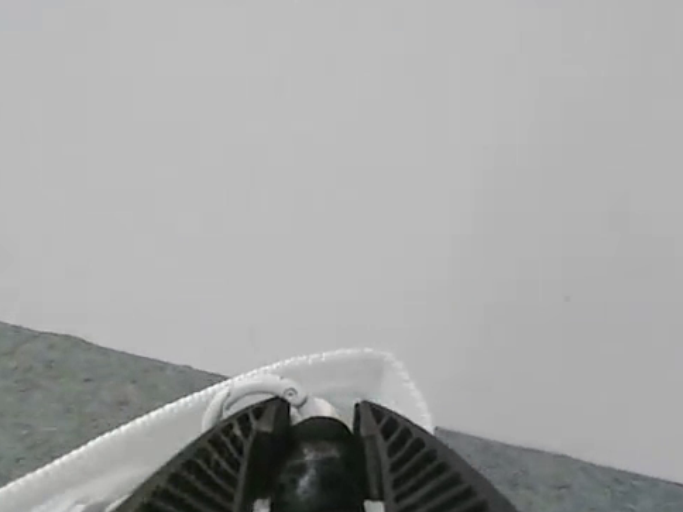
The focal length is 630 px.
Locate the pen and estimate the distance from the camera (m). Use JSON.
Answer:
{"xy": [316, 484], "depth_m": 0.106}

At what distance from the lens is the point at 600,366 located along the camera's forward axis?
0.475 metres

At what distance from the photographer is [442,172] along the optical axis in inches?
17.73

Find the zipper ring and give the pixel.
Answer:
[260,397]

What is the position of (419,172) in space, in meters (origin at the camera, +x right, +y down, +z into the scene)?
(0.056, -0.059, 0.453)

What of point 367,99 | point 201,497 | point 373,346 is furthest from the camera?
point 373,346

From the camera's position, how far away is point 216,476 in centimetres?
9.8

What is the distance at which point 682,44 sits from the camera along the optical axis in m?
0.396

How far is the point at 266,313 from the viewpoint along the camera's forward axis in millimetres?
512

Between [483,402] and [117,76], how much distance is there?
369 mm

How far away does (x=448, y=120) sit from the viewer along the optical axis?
438 millimetres

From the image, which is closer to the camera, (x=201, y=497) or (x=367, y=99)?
(x=201, y=497)

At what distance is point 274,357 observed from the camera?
523mm

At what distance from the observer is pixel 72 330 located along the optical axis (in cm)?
55.1

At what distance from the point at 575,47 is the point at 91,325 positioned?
43.0 centimetres

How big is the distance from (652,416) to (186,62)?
43.5cm

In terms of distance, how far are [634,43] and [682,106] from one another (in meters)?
0.053

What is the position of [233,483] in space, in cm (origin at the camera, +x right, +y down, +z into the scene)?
(-1.7, 3.5, 9.8)

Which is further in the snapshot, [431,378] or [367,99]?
[431,378]
